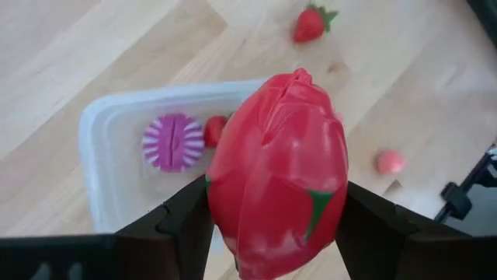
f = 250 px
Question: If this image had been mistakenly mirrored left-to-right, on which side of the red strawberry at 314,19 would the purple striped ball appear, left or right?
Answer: right

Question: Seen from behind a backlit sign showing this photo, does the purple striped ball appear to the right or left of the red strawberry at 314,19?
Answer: right

